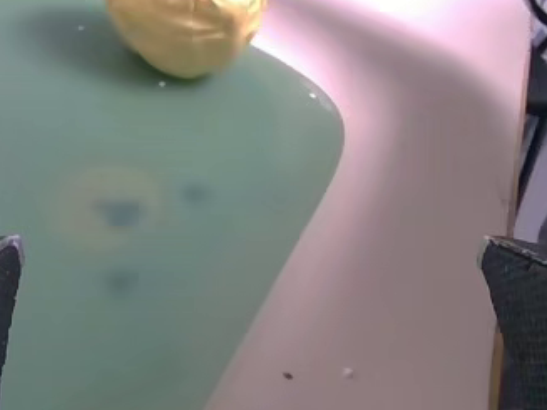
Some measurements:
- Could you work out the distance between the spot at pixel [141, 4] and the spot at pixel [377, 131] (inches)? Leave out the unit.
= 5.0
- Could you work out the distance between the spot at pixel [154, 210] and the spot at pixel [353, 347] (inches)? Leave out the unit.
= 3.1
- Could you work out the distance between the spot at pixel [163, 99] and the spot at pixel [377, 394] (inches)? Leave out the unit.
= 6.0
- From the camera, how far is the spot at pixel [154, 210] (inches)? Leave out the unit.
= 8.9
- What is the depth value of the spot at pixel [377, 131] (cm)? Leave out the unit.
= 32.4
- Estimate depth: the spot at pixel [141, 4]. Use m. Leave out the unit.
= 0.264
